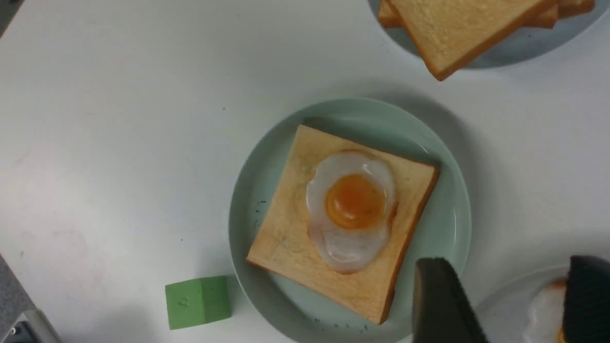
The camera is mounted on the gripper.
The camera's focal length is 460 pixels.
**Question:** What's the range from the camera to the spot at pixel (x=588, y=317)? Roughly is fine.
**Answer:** Approximately 104 millimetres.

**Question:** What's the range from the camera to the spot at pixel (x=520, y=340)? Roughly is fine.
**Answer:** Approximately 291 millimetres.

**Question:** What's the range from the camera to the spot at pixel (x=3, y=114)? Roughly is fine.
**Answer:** Approximately 546 millimetres.

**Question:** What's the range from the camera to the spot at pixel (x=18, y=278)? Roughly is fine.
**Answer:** Approximately 495 millimetres.

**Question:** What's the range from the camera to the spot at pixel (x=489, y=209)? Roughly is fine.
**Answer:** Approximately 315 millimetres.

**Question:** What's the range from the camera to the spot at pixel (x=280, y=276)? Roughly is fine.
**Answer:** Approximately 369 millimetres.

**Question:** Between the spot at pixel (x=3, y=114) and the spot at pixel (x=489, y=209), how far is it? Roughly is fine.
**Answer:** Approximately 531 millimetres.

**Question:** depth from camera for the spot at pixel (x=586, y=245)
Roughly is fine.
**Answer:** Approximately 288 millimetres.

